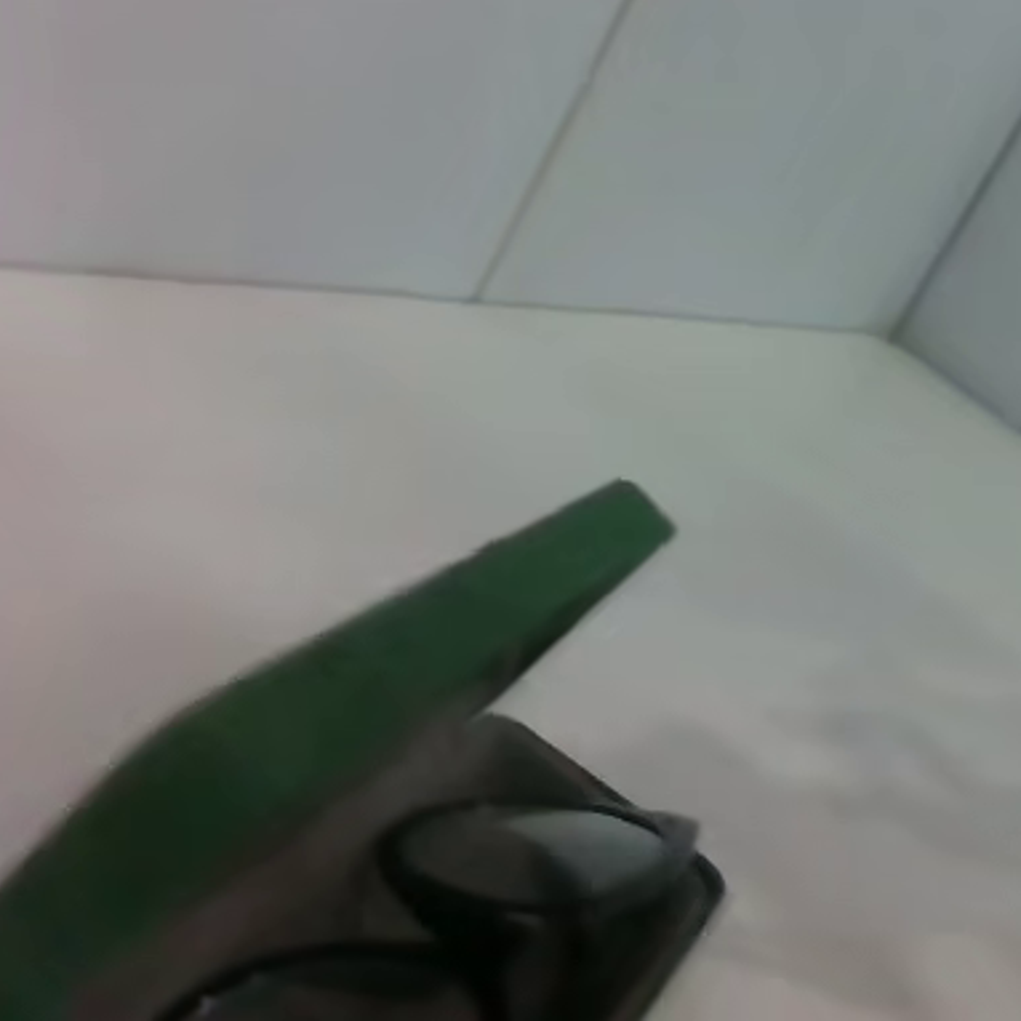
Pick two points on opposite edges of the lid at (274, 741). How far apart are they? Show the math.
Real span ≈ 1.8 cm
Opposite edges: (232, 684), (321, 804)
Span in the image = sqrt((321 - 232)^2 + (804 - 684)^2) = 149 px
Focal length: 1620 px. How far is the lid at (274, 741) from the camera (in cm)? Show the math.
Depth = focal length * real span / span in the image = 1620 * 1.8 / 149 = 19.6 cm
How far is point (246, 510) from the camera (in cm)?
40.4
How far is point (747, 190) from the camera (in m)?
0.72
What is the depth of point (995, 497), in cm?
77.0
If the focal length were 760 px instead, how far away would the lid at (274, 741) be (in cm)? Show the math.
Depth = focal length * real span / span in the image = 760 * 1.8 / 149 = 9.2 cm
